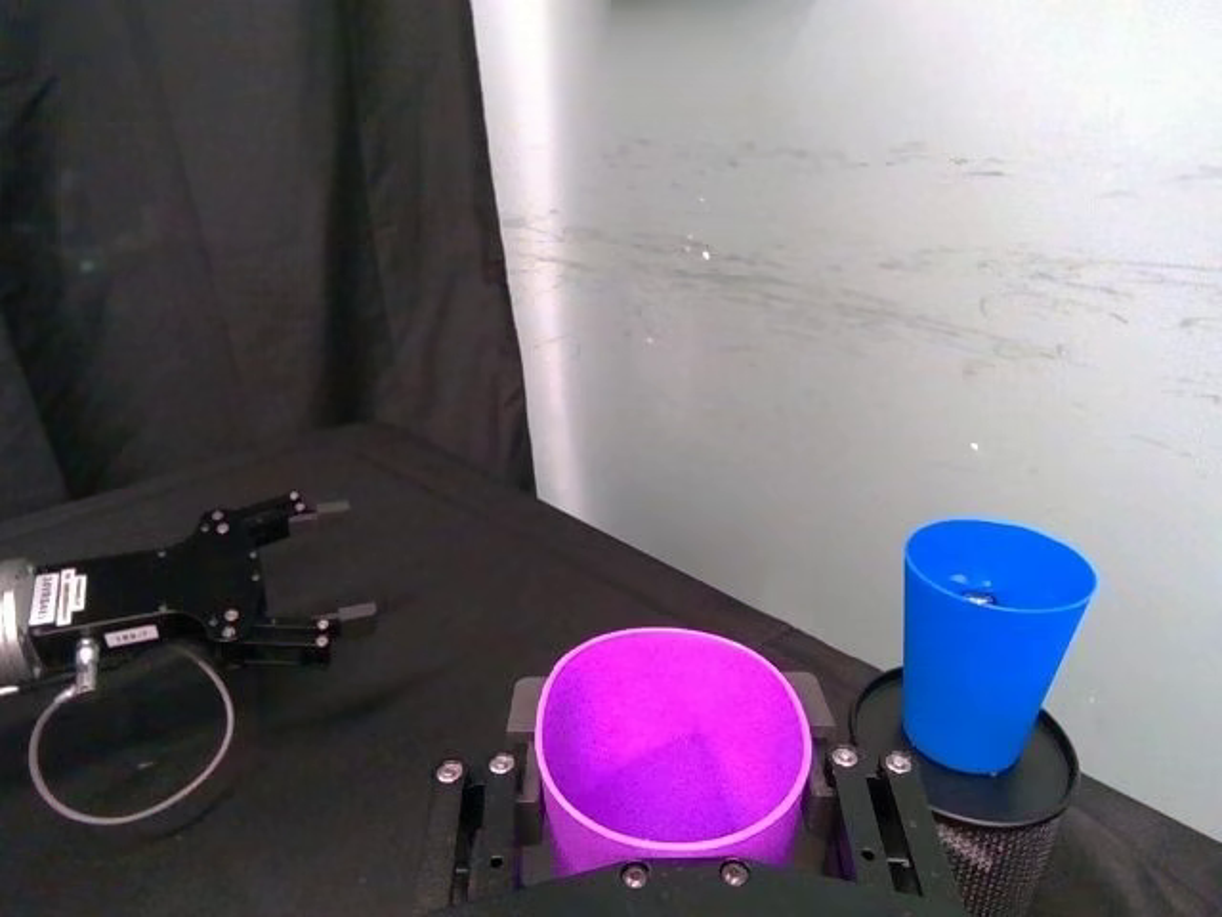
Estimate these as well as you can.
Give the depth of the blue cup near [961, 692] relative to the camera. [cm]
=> Approx. 26.8 centimeters
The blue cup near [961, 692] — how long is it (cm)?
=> Approx. 9.6 centimeters
